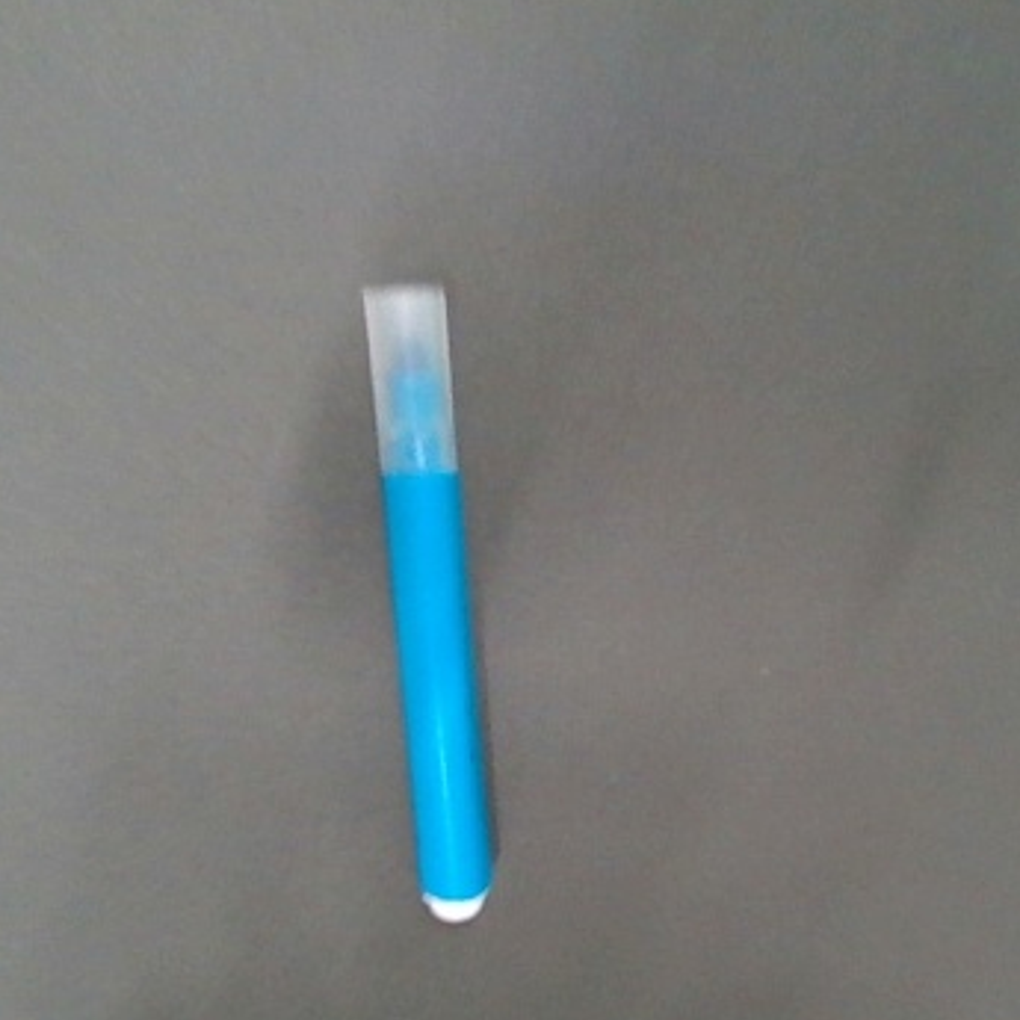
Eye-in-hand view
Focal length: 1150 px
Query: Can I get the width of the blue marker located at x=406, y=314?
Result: Approx. 1.5 cm.
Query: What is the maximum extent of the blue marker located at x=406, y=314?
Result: Approx. 13.6 cm.
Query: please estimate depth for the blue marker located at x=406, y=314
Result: Approx. 22.3 cm.
